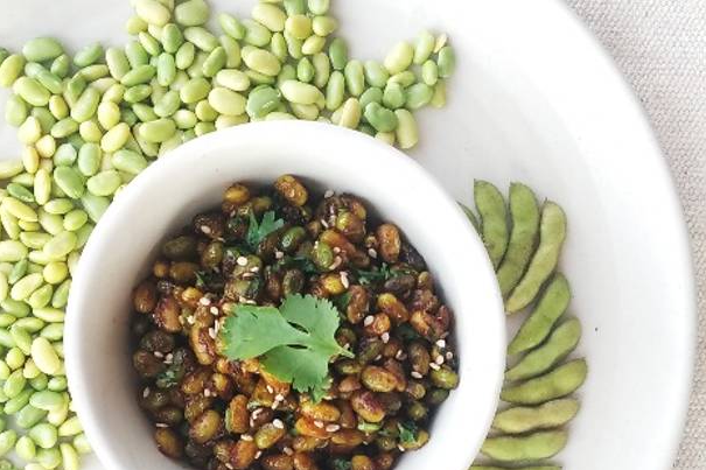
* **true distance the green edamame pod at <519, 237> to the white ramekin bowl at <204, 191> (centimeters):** 10.2
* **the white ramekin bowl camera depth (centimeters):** 47.6
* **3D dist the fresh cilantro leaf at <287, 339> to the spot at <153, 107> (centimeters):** 10.5
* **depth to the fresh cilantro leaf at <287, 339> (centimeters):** 45.4
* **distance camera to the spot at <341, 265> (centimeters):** 46.9
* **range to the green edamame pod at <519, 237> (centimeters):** 50.5
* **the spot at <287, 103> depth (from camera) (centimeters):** 51.4
